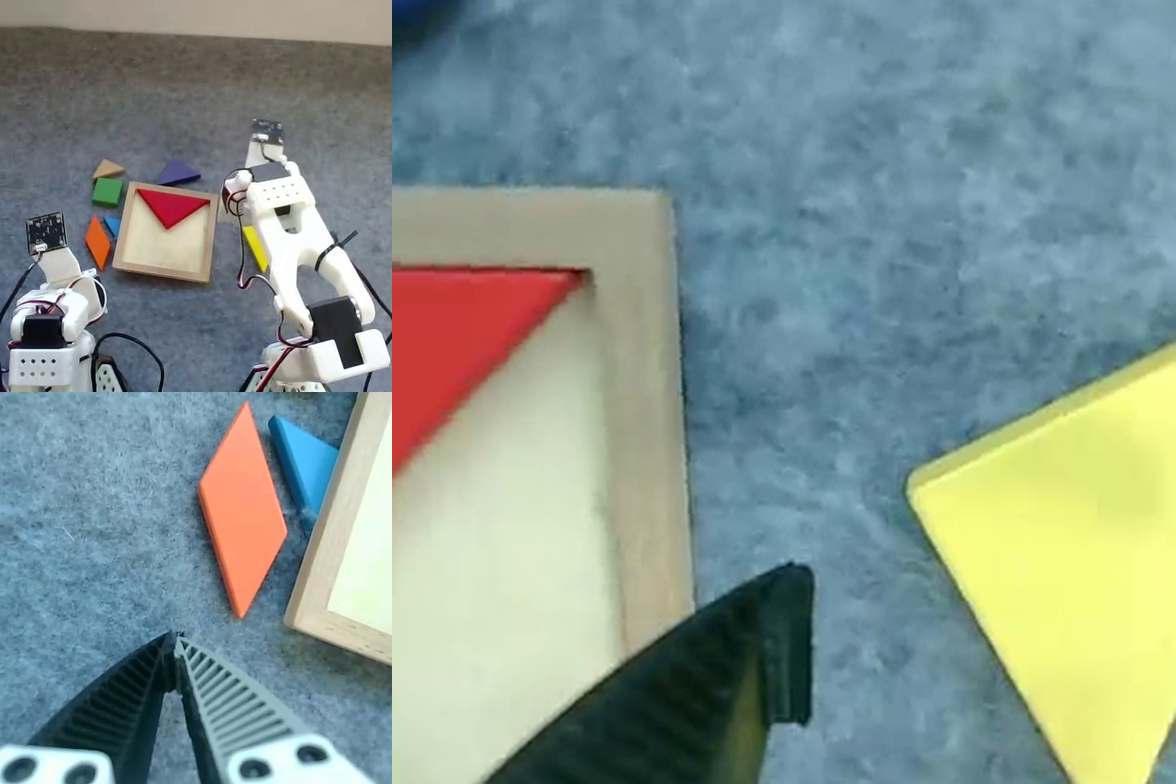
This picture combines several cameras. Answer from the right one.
farther target (pixel (476, 709), pixel (911, 149)): pixel (476, 709)
the yellow triangle at (1139, 519) z-depth (cm): 14
dist pixel (872, 316) to pixel (1159, 617) (cm): 6
pixel (1159, 617) camera distance (cm): 14
real distance pixel (935, 144) to the yellow triangle at (1139, 519) (cm): 6
